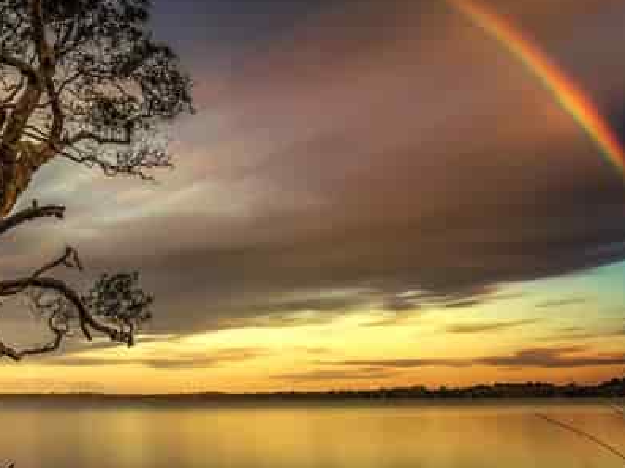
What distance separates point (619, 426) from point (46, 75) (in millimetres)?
70430

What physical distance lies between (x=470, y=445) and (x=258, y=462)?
16447 mm

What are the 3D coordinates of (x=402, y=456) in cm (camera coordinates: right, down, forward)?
(443, 1159, 4102)

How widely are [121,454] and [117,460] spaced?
4.04 meters

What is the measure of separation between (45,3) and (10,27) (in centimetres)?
83

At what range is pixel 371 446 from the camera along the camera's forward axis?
4768 cm

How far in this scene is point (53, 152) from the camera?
1343cm

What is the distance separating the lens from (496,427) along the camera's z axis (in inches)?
2779

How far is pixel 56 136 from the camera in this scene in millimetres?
13489

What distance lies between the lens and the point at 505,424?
77.3 meters

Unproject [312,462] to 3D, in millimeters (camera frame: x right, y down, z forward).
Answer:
(-173, 11160, 37566)

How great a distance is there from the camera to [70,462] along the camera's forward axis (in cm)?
3554

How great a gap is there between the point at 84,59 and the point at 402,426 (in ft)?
221

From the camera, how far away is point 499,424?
7729 centimetres

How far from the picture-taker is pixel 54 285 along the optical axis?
1350 cm

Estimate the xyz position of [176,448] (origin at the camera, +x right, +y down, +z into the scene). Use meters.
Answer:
(-8.53, 13.32, 46.26)

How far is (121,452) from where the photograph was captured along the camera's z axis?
1644 inches
